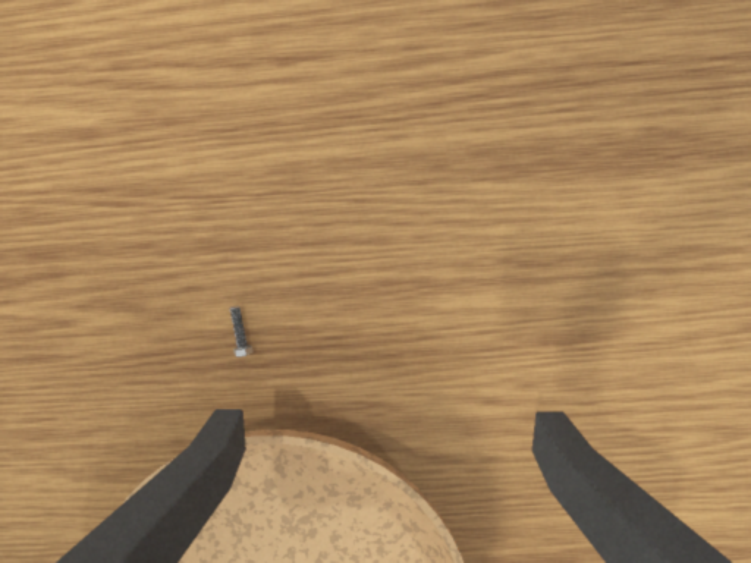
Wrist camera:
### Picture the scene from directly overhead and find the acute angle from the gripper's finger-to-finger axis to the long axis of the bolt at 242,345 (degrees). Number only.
81

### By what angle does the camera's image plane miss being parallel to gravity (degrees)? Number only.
79

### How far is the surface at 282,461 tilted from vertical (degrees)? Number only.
90

